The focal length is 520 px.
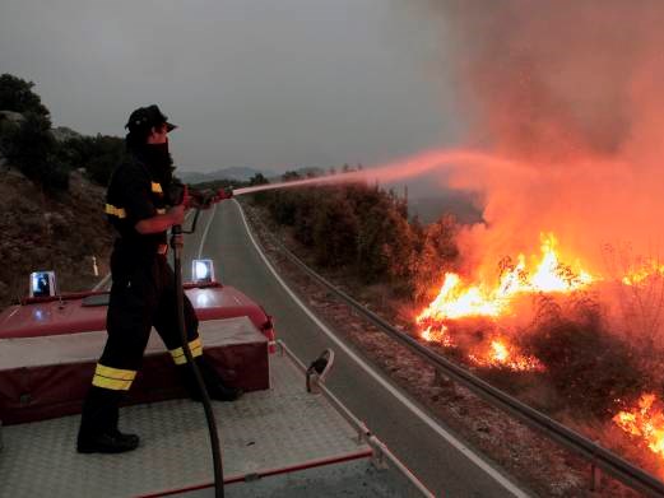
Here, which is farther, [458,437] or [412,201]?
[412,201]

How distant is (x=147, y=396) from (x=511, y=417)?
4.38 meters

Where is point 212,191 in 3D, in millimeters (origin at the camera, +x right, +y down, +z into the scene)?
(-809, -388, 3516)

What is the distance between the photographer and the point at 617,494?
15.4 ft

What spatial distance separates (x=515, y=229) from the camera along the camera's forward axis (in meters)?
13.4

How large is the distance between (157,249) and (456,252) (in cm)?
1031

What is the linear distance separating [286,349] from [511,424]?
3.49 meters

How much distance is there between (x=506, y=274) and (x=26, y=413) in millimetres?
10110

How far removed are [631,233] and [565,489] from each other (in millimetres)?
10958

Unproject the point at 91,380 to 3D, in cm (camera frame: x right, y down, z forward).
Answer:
(-134, 73, 291)

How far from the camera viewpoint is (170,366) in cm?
313

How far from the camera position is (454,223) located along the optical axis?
42.8 ft

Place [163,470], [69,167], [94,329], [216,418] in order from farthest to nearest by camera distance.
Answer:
[69,167], [94,329], [216,418], [163,470]

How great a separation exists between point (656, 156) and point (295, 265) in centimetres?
1067

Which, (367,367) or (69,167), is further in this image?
(69,167)

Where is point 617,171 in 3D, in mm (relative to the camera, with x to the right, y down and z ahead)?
(7698, -2096, 13916)

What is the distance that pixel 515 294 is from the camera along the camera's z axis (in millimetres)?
10783

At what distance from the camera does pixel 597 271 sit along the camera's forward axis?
42.3ft

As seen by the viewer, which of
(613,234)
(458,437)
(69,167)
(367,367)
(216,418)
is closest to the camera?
(216,418)

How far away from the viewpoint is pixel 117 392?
2.76 metres

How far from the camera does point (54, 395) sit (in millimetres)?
2845

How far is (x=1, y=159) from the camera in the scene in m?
19.8
